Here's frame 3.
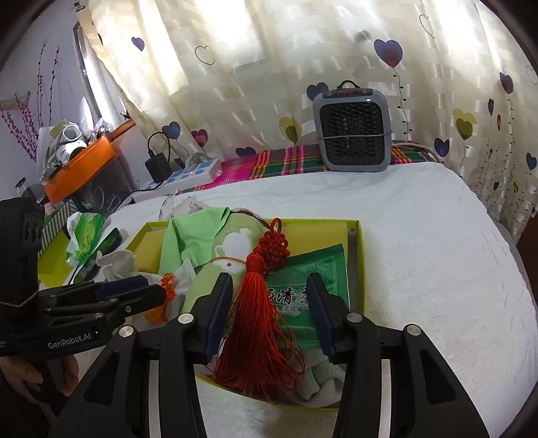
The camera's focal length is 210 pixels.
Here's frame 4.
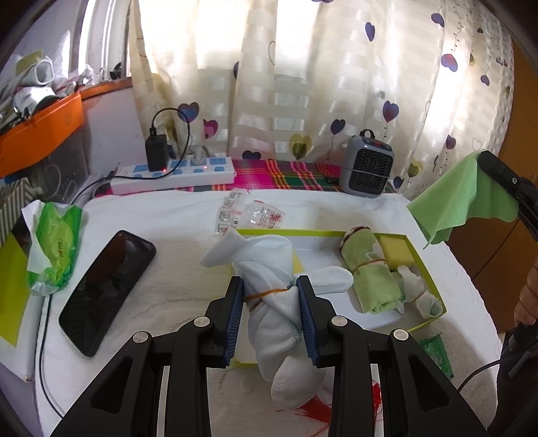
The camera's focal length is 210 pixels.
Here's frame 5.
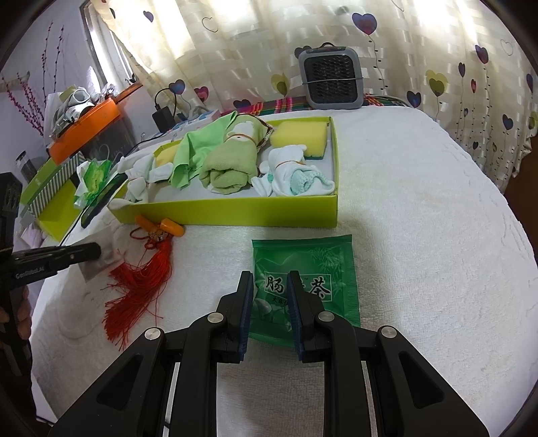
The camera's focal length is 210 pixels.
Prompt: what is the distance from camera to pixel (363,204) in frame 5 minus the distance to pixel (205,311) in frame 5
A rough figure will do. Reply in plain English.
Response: Measured from the camera, pixel (363,204) in frame 5 sits behind pixel (205,311) in frame 5 by 3cm.

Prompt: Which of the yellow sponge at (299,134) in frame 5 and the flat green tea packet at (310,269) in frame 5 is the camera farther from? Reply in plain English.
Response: Of the yellow sponge at (299,134) in frame 5 and the flat green tea packet at (310,269) in frame 5, the one with the larger depth is the yellow sponge.

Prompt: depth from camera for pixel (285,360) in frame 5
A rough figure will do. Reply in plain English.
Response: Pixel (285,360) in frame 5 sits 10cm from the camera.

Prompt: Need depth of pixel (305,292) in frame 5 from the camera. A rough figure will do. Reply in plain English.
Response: The depth of pixel (305,292) in frame 5 is 9cm.

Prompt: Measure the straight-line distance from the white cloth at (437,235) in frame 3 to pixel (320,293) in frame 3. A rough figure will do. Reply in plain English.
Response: The white cloth at (437,235) in frame 3 and pixel (320,293) in frame 3 are 17cm apart.

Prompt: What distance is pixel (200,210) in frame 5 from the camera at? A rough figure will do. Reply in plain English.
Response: The camera depth at pixel (200,210) in frame 5 is 17cm.

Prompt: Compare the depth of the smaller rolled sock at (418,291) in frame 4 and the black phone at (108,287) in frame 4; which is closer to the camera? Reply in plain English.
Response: Weighing the smaller rolled sock at (418,291) in frame 4 against the black phone at (108,287) in frame 4 for camera distance, the nearer is the black phone.

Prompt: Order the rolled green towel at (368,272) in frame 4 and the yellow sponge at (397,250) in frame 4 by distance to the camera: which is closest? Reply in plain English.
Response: Of the rolled green towel at (368,272) in frame 4 and the yellow sponge at (397,250) in frame 4, the one in front from the camera's view is the rolled green towel.

